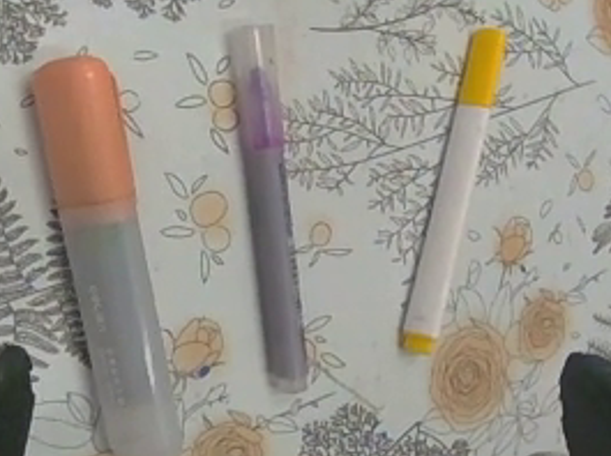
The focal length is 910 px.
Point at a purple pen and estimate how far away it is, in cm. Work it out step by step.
Position in the image: (252, 47)
Opposite edges: (249, 26), (292, 390)
Span in pixels = √((292 − 249)² + (390 − 26)²) = 367 px
True span ≈ 11.7 cm
Depth = focal length × true span / span in pixels = 910 × 11.7 / 367 = 29.0 cm
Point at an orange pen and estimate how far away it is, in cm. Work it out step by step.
Position in the image: (77, 95)
Opposite edges: (72, 269), (143, 256)
Span in pixels = √((143 − 72)² + (269 − 256)²) = 72 px
True span ≈ 2.0 cm
Depth = focal length × true span / span in pixels = 910 × 2.0 / 72 = 25.3 cm
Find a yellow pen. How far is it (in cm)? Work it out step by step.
Position in the image: (487, 47)
Opposite edges: (415, 353), (492, 28)
Span in pixels = √((492 − 415)² + (353 − 28)²) = 334 px
True span ≈ 12.3 cm
Depth = focal length × true span / span in pixels = 910 × 12.3 / 334 = 33.5 cm
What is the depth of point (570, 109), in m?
0.369
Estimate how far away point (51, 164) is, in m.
0.251
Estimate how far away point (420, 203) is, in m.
0.332
